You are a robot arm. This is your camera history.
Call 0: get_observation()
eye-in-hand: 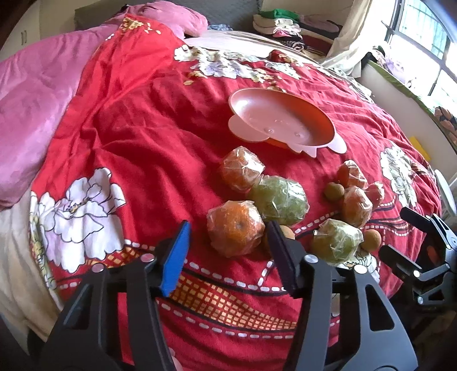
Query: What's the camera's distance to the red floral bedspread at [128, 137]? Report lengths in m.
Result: about 0.173 metres
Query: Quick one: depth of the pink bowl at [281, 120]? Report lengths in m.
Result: about 0.239 metres
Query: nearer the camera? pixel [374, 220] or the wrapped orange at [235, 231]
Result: the wrapped orange at [235, 231]
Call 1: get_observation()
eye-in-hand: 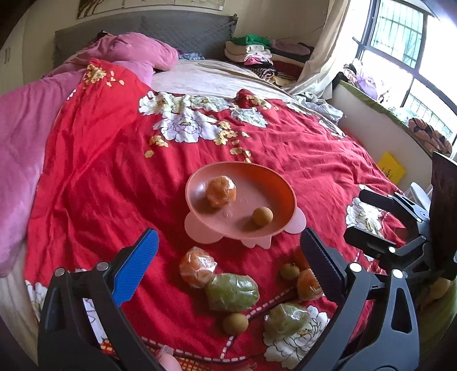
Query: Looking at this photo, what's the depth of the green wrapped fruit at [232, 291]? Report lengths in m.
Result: about 0.144 metres
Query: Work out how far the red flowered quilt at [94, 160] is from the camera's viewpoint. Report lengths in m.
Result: about 0.245 metres
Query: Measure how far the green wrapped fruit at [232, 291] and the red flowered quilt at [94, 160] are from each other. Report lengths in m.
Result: about 0.300 metres
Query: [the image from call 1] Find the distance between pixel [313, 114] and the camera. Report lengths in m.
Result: about 0.601 metres
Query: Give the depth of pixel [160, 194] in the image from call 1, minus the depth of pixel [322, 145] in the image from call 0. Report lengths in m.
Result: 0.041 metres
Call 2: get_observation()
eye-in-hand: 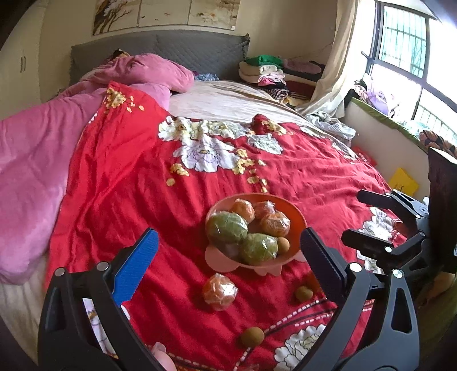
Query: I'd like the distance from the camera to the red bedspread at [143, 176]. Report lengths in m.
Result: about 0.308 metres
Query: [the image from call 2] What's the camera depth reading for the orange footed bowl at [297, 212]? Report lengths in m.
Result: about 0.275 metres
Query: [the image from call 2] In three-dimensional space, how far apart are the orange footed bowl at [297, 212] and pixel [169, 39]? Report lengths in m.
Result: about 2.069 metres
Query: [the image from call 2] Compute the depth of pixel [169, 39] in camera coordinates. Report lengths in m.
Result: about 1.350 metres
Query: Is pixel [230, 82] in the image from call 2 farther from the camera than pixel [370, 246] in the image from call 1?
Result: yes
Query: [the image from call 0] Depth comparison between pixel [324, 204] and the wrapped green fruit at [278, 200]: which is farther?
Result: pixel [324, 204]
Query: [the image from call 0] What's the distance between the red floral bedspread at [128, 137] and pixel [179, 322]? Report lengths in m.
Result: about 0.189 metres
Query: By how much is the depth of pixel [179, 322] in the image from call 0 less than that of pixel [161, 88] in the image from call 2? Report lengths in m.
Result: 0.562 metres
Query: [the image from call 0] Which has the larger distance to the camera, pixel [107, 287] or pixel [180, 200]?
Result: pixel [180, 200]
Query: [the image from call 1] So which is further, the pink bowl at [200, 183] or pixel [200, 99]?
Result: pixel [200, 99]
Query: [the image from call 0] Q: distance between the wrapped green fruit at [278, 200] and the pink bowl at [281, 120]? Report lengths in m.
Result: about 0.153 metres
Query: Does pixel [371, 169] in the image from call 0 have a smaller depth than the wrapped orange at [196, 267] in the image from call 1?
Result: no
